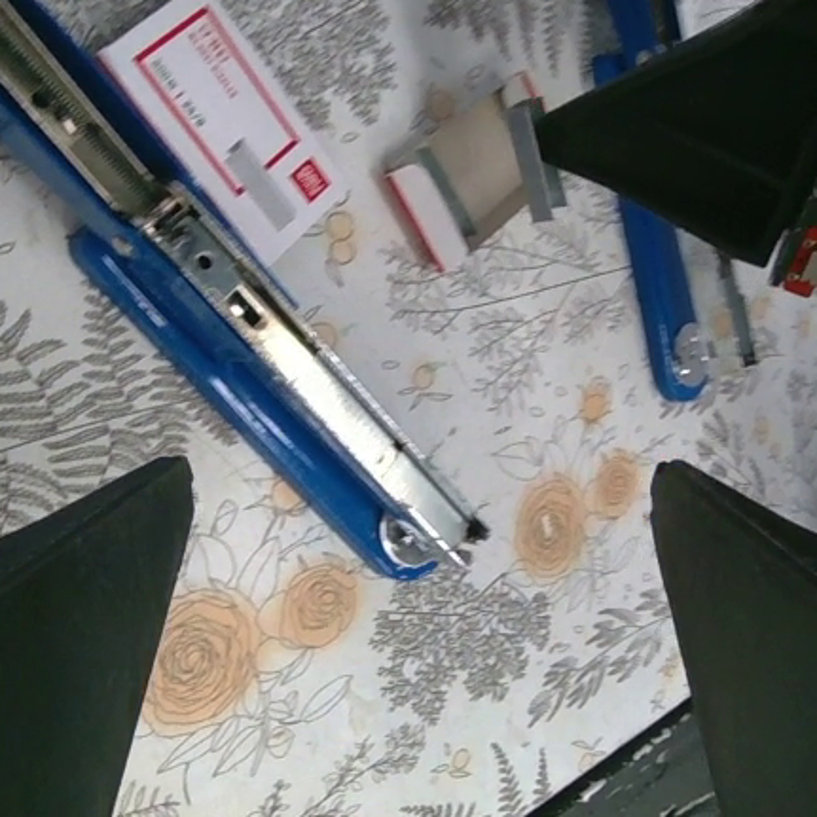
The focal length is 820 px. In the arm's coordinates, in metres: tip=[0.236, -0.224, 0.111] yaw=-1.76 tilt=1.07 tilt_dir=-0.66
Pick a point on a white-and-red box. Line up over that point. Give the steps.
White-and-red box: pixel (192, 76)
Spot straight below the gripper: (194, 443)
Offset right in the picture ≈ -0.008 m
Offset up in the picture ≈ 0.096 m
Picture right, in the arm's axes = (cos(yaw), sin(yaw)) = (cos(-1.76), sin(-1.76)) = (-0.188, -0.982)
Picture up, in the arm's axes = (-sin(yaw), cos(yaw)) = (0.982, -0.188)
Move = offset right · picture right + offset up · picture up = -0.008 · (-0.188, -0.982) + 0.096 · (0.982, -0.188) = (0.096, -0.010) m
Target = tip + move = (0.236, -0.224) + (0.096, -0.010) = (0.332, -0.234) m
Length of the move = √(0.096² + (-0.010)²) = 0.097 m
Lined up already (within 0.02 m)? 0.097 ≥ 0.02, so no
